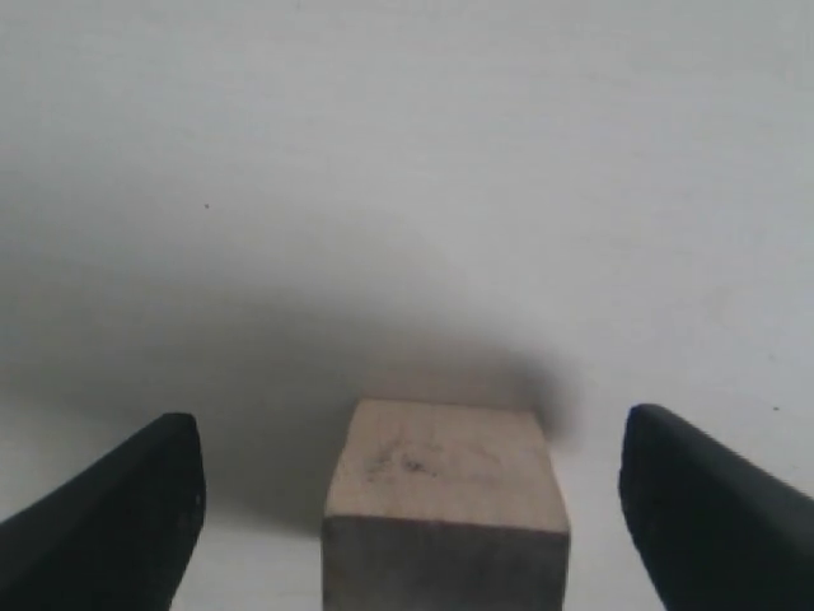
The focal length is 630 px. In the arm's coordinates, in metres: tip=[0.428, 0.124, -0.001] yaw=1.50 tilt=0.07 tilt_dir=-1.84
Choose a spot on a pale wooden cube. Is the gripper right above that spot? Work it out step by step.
Pale wooden cube: at (448, 521)
Where the gripper would land: (413, 457)
Offset right in the picture ≈ 0.006 m
Offset up in the picture ≈ 0.002 m
Picture right, in the arm's axes = (cos(yaw), sin(yaw)) = (cos(1.50), sin(1.50)) = (0.071, 0.997)
Picture up, in the arm's axes = (-sin(yaw), cos(yaw)) = (-0.997, 0.071)
Move = offset right * picture right + offset up * picture up = 0.006 * (0.071, 0.997) + 0.002 * (-0.997, 0.071) = (-0.002, 0.006) m
New position = tip + move = (0.428, 0.124) + (-0.002, 0.006) = (0.426, 0.130) m
Distance to move = sqrt((-0.002)^2 + 0.006^2) = 0.006 m
Lined up (within 0.02 m)? 0.006 < 0.02, so yes
